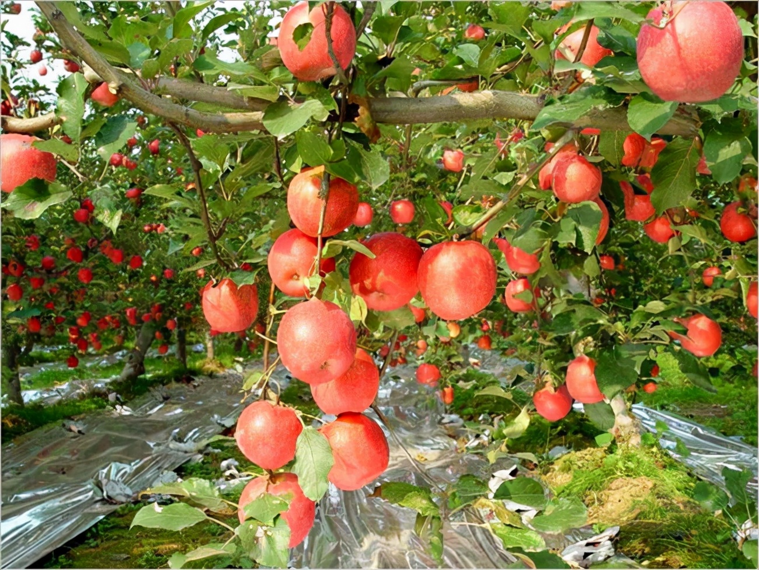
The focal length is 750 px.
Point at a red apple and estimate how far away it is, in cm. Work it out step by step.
Position in the image: (316, 341)
Endpoints: (308, 299), (324, 382)
Span in the image = sqrt((324 - 308)^2 + (382 - 299)^2) = 85 px
True span ≈ 7.9 cm
Depth = focal length * true span / span in the image = 750 * 7.9 / 85 = 69.7 cm
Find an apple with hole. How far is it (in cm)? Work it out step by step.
Position in the image: (386, 271)
Endpoints: (371, 308), (401, 233)
Span in the image = sqrt((401 - 371)^2 + (308 - 233)^2) = 81 px
True span ≈ 8.6 cm
Depth = focal length * true span / span in the image = 750 * 8.6 / 81 = 79.6 cm
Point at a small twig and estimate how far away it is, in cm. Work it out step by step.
Position in the image: (200, 194)
Endpoints: (176, 125), (222, 266)
Span in the image = sqrt((222 - 176)^2 + (266 - 125)^2) = 148 px
True span ≈ 17.4 cm
Depth = focal length * true span / span in the image = 750 * 17.4 / 148 = 88.2 cm
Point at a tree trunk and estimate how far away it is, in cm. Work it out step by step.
Position in the image: (14, 372)
Endpoints: (10, 341), (16, 403)
Span in the image = sqrt((16 - 10)^2 + (403 - 341)^2) = 62 px
True span ≈ 33.9 cm
Depth = focal length * true span / span in the image = 750 * 33.9 / 62 = 410.1 cm
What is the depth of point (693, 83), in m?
0.69
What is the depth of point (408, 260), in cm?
82.0
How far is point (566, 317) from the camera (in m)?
1.40
